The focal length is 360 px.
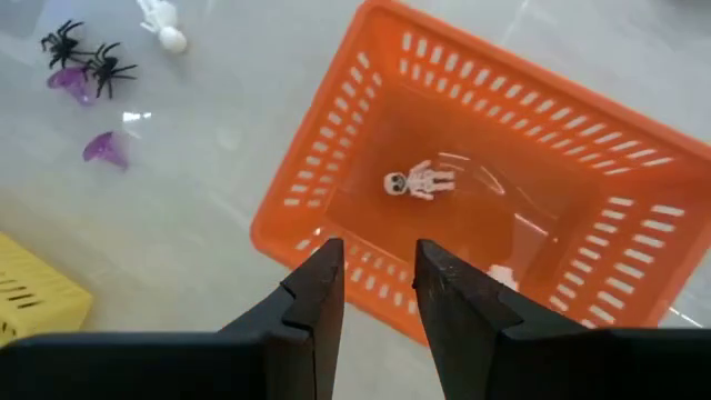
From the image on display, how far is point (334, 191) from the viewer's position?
19.7 centimetres

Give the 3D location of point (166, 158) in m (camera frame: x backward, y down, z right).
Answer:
(-0.216, -0.024, -0.113)

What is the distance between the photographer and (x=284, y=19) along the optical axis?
0.202 meters

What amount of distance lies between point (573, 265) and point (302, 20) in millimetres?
192

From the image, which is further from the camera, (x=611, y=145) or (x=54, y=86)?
(x=54, y=86)

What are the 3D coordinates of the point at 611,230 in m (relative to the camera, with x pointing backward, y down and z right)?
(-0.166, 0.015, 0.119)

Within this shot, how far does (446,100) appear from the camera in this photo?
0.185m

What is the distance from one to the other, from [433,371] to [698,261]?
0.129m

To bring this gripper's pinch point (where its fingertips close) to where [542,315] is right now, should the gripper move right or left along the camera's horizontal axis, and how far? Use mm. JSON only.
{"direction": "right", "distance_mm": 23}

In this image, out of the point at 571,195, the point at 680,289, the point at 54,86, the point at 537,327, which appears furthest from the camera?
the point at 54,86

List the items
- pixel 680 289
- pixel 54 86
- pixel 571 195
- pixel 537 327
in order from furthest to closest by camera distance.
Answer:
pixel 54 86 → pixel 571 195 → pixel 680 289 → pixel 537 327

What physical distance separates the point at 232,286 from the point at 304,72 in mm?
130

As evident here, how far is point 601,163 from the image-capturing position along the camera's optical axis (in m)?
0.167

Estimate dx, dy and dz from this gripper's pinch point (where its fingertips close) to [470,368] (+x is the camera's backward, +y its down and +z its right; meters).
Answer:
(0.038, 0.015, 0.012)

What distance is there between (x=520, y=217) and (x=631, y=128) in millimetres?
67

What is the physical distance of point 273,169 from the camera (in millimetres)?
207

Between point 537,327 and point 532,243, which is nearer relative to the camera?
point 537,327

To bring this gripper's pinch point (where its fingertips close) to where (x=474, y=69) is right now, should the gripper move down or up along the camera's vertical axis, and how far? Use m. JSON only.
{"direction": "up", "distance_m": 0.071}

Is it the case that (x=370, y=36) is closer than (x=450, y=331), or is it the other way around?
(x=450, y=331)

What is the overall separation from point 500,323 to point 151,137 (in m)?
0.221

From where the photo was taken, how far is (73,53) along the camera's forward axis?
220 mm

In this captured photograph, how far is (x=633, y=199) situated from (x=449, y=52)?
0.108 meters

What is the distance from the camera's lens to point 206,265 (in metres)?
0.215

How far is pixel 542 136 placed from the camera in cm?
17.2

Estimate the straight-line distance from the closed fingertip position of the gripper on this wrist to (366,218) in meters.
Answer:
0.087

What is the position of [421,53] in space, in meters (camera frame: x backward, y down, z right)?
(-0.158, -0.063, 0.030)

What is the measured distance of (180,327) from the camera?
0.721 ft
